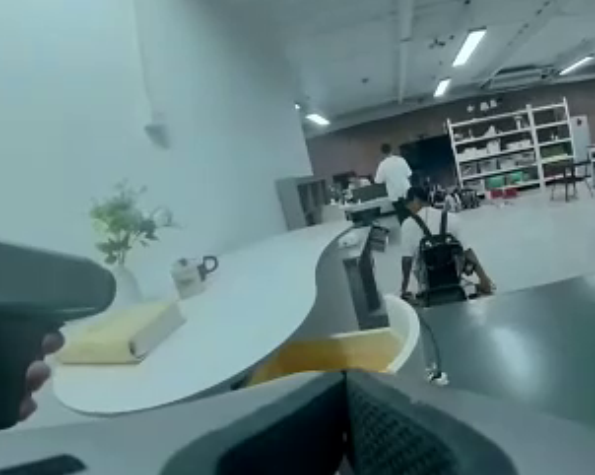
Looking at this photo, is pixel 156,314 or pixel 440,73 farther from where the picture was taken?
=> pixel 440,73
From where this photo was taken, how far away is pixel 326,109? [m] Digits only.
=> 4.66
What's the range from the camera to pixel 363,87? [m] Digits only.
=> 4.53
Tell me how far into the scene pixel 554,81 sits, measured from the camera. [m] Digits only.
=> 3.73
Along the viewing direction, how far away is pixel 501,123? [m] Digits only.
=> 4.21
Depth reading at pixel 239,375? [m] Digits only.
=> 0.35
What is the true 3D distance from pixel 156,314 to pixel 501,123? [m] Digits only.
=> 5.67
